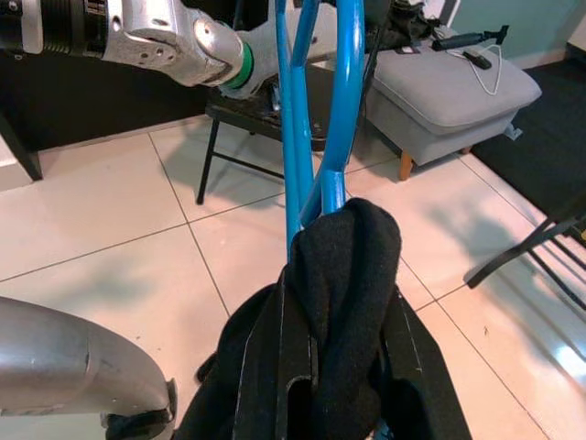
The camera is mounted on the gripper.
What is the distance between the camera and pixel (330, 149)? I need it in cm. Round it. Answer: 10
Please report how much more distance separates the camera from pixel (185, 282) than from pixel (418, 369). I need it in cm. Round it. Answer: 90
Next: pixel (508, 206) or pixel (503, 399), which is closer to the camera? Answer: pixel (503, 399)
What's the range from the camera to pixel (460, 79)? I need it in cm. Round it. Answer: 111
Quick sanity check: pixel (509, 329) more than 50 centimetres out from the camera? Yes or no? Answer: yes
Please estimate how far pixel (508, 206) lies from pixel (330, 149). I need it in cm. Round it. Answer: 138
